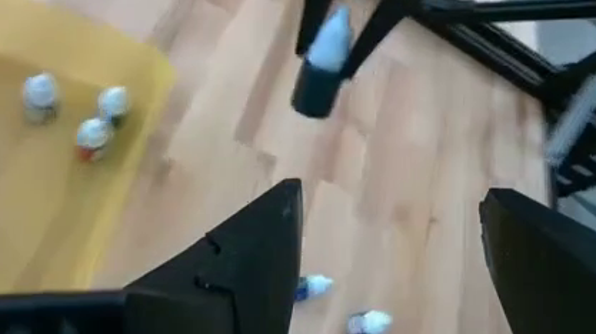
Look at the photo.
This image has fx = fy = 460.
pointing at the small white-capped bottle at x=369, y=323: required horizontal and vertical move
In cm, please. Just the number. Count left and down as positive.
+0.0, +21.7
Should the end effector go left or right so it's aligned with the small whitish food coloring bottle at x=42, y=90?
left
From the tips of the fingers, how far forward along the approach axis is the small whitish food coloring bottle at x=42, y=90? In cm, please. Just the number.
19.2
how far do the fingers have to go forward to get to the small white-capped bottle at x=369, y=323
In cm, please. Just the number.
18.9
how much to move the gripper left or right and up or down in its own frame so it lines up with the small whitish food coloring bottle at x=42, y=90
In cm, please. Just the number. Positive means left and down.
+21.6, +2.8
